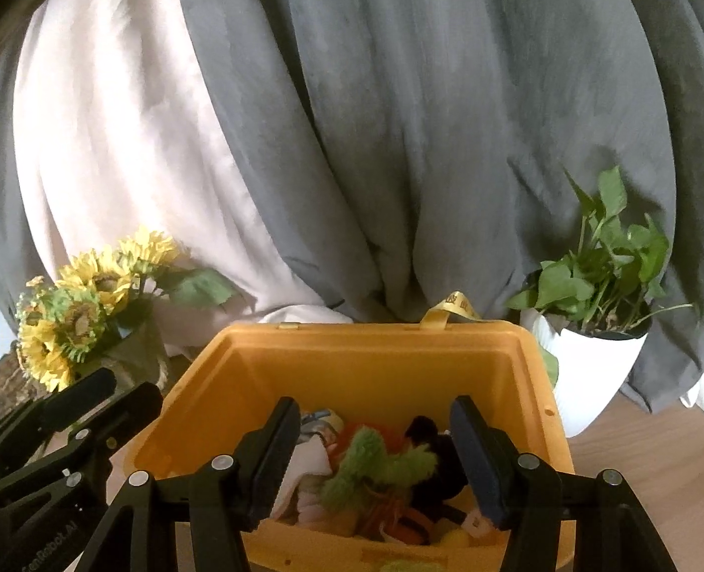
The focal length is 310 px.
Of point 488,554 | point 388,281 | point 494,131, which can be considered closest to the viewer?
point 488,554

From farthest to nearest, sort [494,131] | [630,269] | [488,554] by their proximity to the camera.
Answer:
[494,131] → [630,269] → [488,554]

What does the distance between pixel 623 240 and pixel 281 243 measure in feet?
1.361

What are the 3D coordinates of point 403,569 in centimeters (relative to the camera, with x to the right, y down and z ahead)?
(1.8, 11.0, 8.0)

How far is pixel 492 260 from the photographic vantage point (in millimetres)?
316

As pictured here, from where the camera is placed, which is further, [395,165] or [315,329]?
[395,165]

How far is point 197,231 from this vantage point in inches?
14.14

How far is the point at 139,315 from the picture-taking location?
308 millimetres

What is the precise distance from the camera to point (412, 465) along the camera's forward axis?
19.1 centimetres

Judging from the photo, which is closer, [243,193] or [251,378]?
[251,378]

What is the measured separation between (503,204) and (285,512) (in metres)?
0.342

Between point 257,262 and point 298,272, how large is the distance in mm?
72

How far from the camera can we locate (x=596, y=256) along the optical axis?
19.6 cm

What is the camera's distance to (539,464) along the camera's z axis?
61 mm

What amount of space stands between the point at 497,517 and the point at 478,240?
0.940ft

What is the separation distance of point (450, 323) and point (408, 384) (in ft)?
0.217

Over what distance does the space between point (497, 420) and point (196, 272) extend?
0.398m

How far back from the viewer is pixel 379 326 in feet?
0.855

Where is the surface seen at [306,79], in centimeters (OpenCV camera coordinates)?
(-5.2, -21.8, 26.8)

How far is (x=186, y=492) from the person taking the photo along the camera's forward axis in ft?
0.197

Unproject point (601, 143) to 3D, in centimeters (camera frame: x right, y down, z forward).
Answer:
(24.0, -15.2, 20.4)

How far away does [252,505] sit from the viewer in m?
0.057

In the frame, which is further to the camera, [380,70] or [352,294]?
[352,294]
